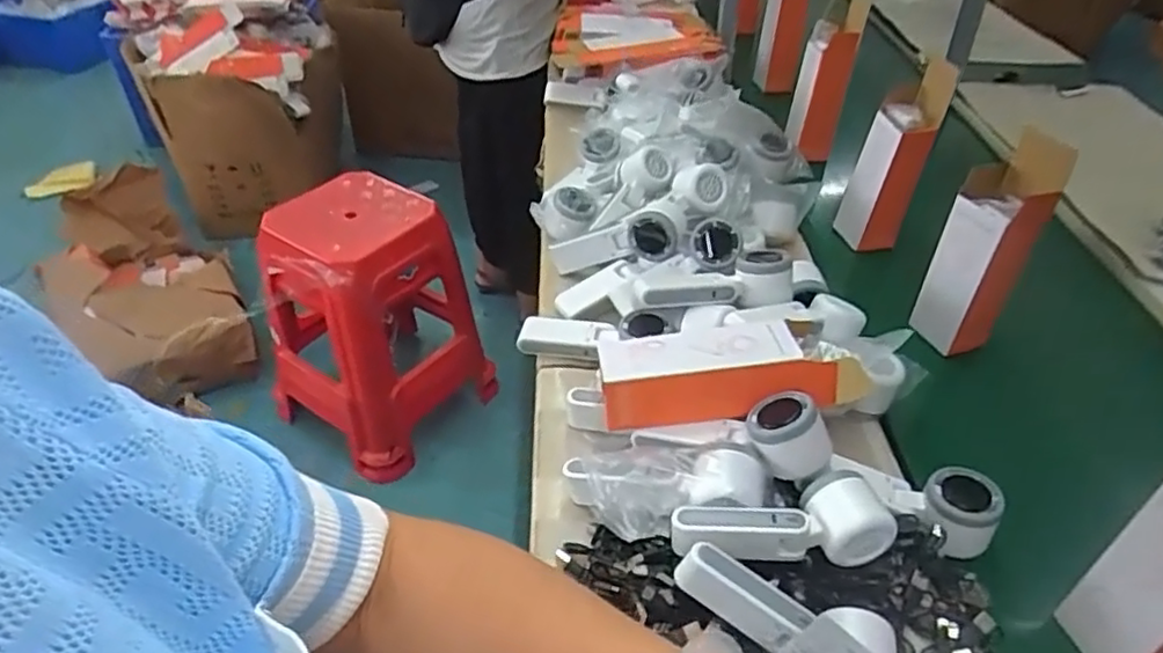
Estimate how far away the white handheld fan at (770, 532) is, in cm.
57.1
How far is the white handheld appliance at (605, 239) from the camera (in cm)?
85.7
